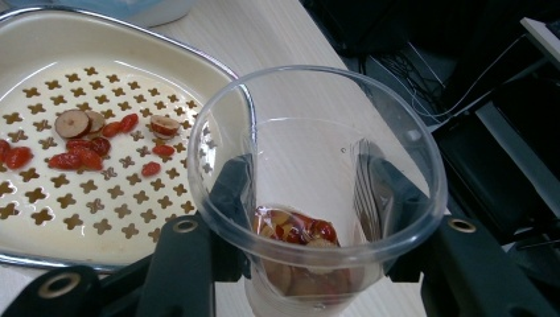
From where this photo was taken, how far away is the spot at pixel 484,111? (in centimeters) 108.2 cm.
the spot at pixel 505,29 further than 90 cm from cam Yes.
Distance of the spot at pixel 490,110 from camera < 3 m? Yes.
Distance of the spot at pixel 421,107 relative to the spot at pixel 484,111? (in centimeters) 93.3 cm.
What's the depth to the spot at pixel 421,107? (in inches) 77.8 in.
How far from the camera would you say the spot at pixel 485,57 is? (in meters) 1.724 m.
